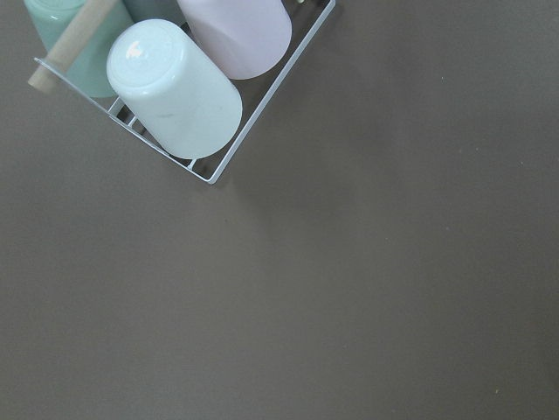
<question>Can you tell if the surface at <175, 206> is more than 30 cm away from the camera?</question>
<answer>yes</answer>
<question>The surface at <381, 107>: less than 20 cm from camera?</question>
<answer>no</answer>
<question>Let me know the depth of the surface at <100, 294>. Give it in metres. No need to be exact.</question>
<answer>0.40 m</answer>
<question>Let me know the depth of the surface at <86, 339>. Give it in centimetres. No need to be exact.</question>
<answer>39 cm</answer>
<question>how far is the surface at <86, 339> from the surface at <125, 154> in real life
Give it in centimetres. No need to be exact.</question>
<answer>18 cm</answer>
